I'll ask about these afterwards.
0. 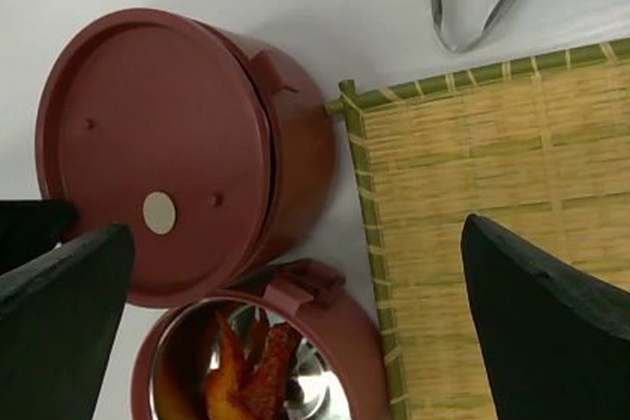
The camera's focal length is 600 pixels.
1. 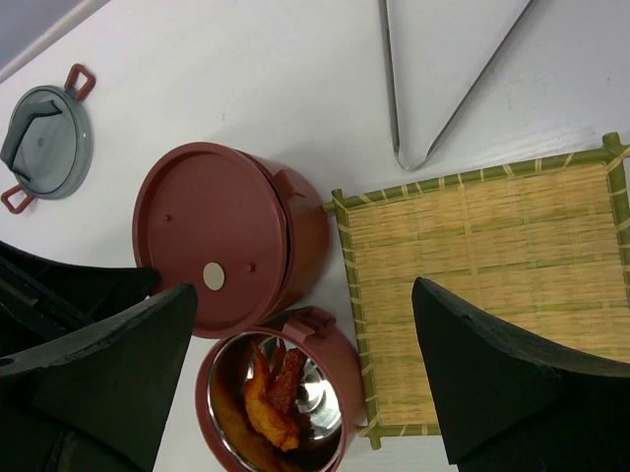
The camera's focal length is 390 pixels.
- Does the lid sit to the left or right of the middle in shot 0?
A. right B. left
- B
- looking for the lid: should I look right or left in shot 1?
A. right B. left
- B
